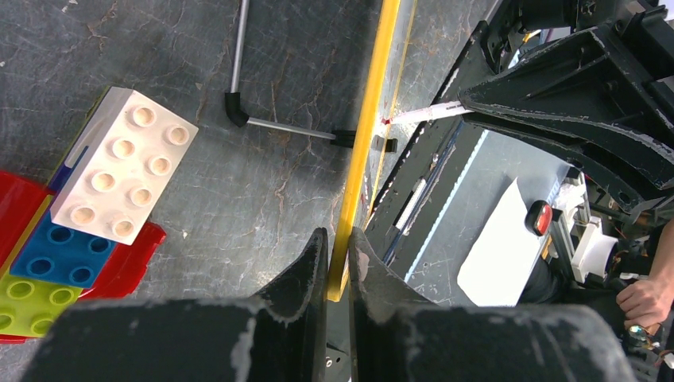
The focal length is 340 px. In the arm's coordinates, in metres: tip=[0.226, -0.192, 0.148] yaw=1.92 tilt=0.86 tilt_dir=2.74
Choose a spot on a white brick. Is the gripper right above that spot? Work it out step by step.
White brick: at (141, 137)
Going straight down, the gripper lands at: (220, 173)
Offset right in the picture ≈ -0.059 m
Offset up in the picture ≈ 0.042 m
Picture right, in the arm's axes = (cos(yaw), sin(yaw)) = (cos(1.92), sin(1.92)) = (-0.342, 0.940)
Picture up, in the arm's axes = (-sin(yaw), cos(yaw)) = (-0.940, -0.342)
Move = offset right * picture right + offset up * picture up = -0.059 * (-0.342, 0.940) + 0.042 * (-0.940, -0.342) = (-0.019, -0.070) m
Target = tip + move = (0.226, -0.192) + (-0.019, -0.070) = (0.207, -0.262) m
Length of the move = sqrt((-0.019)^2 + (-0.070)^2) = 0.073 m
Lined up (within 0.02 m)? 0.073 >= 0.02, so no
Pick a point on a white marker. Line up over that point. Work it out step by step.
White marker: at (450, 109)
Going straight down, the gripper lands at: (220, 173)
Offset right in the picture ≈ 0.121 m
Offset up in the picture ≈ 0.046 m
Picture right, in the arm's axes = (cos(yaw), sin(yaw)) = (cos(1.92), sin(1.92)) = (-0.342, 0.940)
Picture up, in the arm's axes = (-sin(yaw), cos(yaw)) = (-0.940, -0.342)
Move = offset right * picture right + offset up * picture up = 0.121 * (-0.342, 0.940) + 0.046 * (-0.940, -0.342) = (-0.085, 0.098) m
Target = tip + move = (0.226, -0.192) + (-0.085, 0.098) = (0.141, -0.094) m
Length of the move = sqrt((-0.085)^2 + 0.098^2) = 0.130 m
Lined up already (within 0.02 m)? 0.130 >= 0.02, so no
